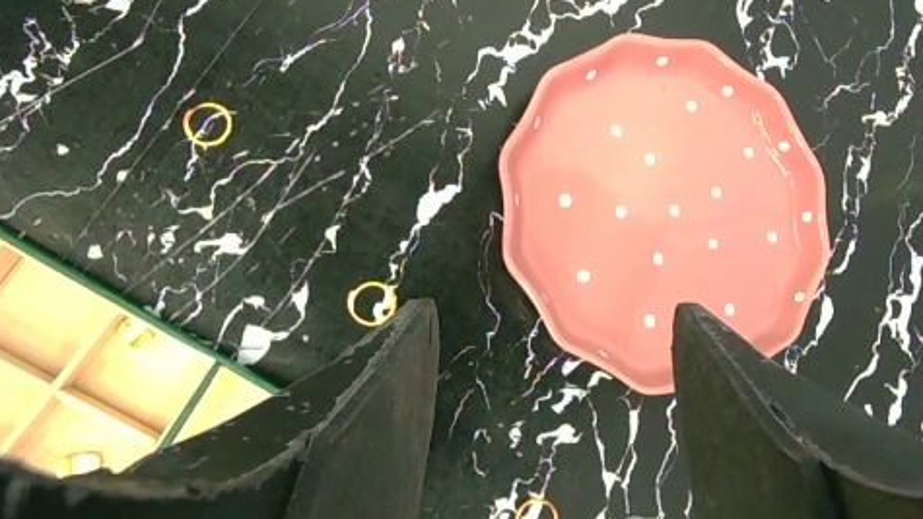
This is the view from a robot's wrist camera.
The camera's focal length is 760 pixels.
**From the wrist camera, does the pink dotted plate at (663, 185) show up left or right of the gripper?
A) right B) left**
A

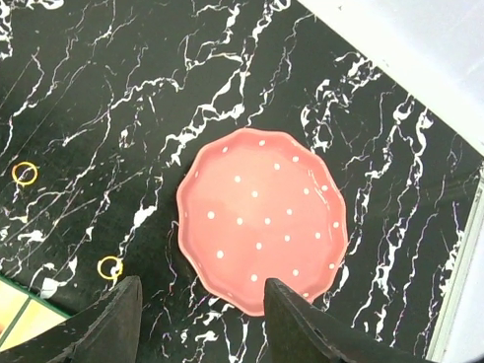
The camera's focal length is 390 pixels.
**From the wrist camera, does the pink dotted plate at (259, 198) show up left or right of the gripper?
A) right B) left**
A

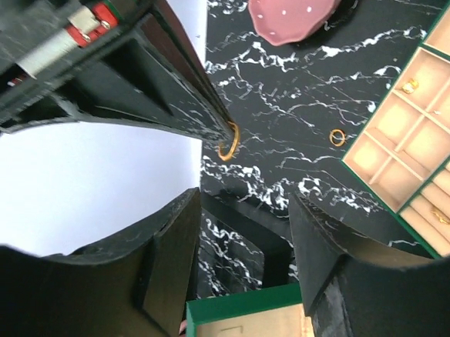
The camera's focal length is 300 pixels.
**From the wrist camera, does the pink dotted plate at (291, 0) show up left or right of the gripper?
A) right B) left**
A

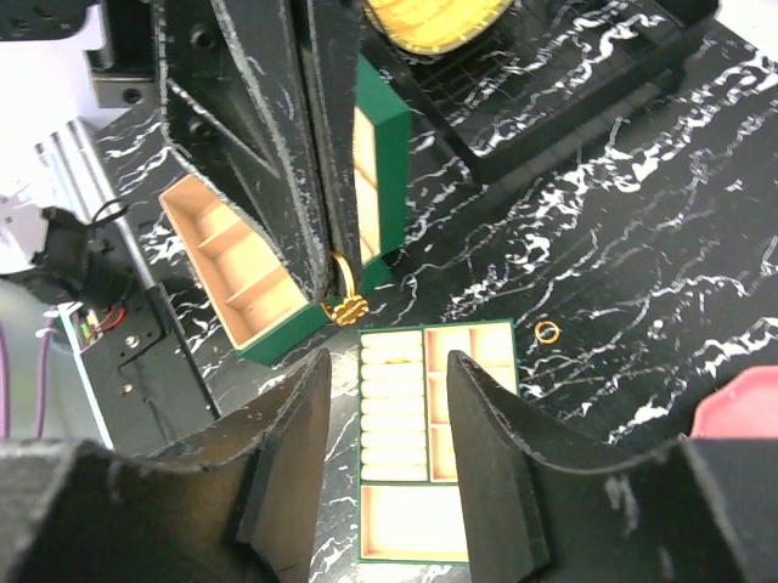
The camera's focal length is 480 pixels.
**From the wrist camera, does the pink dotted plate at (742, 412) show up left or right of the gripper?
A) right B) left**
A

